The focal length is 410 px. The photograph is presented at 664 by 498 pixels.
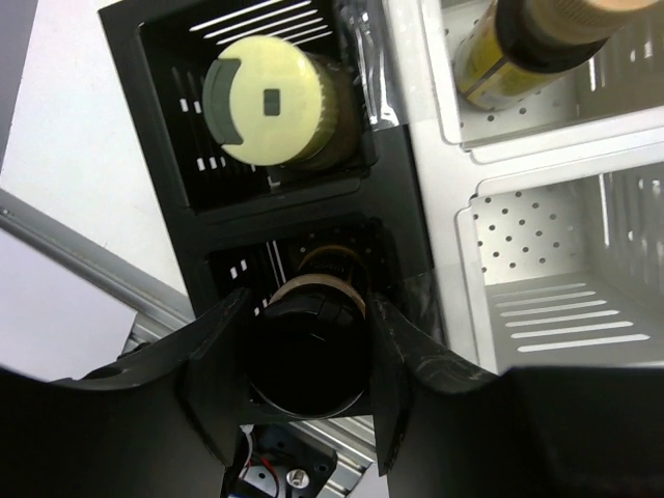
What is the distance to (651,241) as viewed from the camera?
18.2 centimetres

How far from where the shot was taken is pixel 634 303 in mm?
191

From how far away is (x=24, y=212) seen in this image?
353mm

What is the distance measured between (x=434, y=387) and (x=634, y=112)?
12.8 cm

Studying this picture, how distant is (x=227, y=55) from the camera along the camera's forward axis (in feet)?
0.50

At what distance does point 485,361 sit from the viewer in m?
0.16

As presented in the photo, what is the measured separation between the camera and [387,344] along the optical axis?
0.10 metres

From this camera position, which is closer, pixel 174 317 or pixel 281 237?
pixel 281 237

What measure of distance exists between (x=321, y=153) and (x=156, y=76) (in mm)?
74

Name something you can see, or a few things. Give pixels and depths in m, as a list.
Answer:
- yellow-labelled bottle (524, 47): 0.127 m
- cream-white bottle (272, 101): 0.152 m
- dark brown bottle (311, 358): 0.122 m

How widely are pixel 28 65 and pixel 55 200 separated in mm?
104

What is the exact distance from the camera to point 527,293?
9.31 inches

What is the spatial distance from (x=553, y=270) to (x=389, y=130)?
165 millimetres

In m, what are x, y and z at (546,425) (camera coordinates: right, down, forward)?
(0.019, 0.015, 0.034)

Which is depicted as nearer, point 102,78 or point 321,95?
point 321,95

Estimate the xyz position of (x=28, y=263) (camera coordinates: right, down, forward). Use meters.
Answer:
(-0.261, 0.009, 0.356)

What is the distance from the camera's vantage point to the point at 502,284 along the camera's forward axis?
0.26 metres

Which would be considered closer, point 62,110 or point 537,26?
point 537,26
